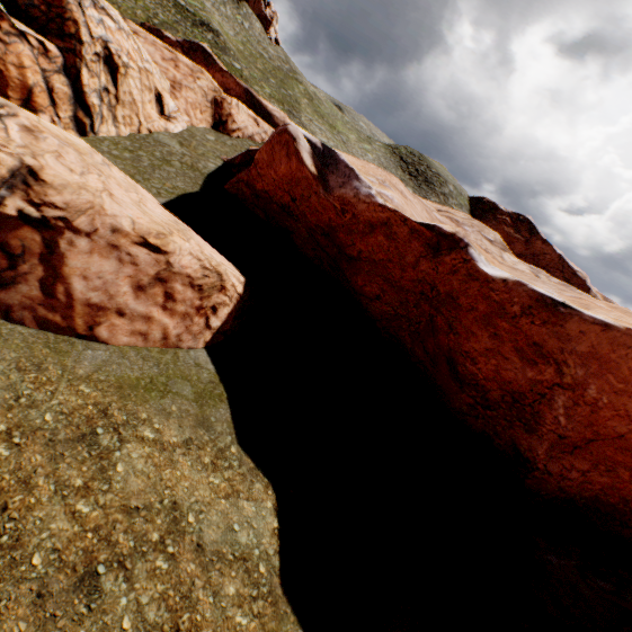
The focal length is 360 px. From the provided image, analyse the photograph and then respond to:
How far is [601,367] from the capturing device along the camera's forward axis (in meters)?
12.4

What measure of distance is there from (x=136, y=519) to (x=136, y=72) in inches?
921

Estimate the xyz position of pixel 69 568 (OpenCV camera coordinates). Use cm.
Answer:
(-490, 499, 732)

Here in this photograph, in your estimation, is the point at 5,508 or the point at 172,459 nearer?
the point at 5,508

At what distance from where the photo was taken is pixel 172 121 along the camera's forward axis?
24.7 metres

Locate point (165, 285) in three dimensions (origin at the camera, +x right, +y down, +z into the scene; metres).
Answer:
(-5.12, -1.05, 12.23)

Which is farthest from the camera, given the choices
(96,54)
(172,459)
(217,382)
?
(96,54)

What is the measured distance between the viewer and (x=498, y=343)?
13970 mm

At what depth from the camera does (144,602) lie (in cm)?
756

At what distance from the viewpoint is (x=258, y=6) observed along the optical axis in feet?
201

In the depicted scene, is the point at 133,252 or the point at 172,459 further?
the point at 133,252

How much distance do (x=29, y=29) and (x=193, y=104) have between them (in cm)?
1156

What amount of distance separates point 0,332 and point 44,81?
13.7 meters

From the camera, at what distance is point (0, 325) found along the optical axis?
982 centimetres

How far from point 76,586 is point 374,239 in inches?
595

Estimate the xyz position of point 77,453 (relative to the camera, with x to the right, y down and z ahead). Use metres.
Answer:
(-5.70, 3.26, 8.72)

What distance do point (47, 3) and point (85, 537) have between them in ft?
74.3

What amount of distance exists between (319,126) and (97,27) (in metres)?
30.5

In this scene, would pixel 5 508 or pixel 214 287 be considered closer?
pixel 5 508

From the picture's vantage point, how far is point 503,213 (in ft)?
186

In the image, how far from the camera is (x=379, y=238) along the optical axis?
54.8 feet

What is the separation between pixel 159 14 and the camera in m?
39.4

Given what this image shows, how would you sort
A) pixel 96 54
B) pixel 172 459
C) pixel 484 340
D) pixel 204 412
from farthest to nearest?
pixel 96 54 > pixel 484 340 > pixel 204 412 > pixel 172 459
